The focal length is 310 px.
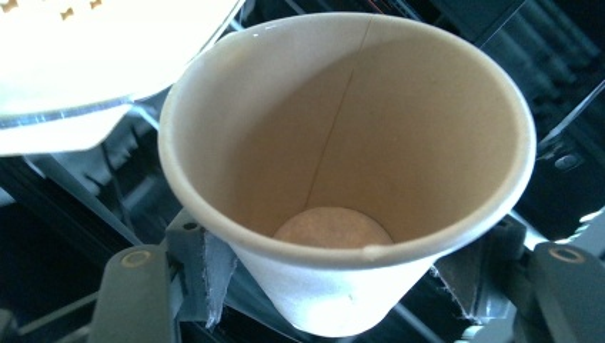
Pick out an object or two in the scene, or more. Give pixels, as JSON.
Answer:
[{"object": "tan paper cup", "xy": [350, 179]}]

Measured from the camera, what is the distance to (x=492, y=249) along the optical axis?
0.228 feet

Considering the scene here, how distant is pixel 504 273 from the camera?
0.07 m
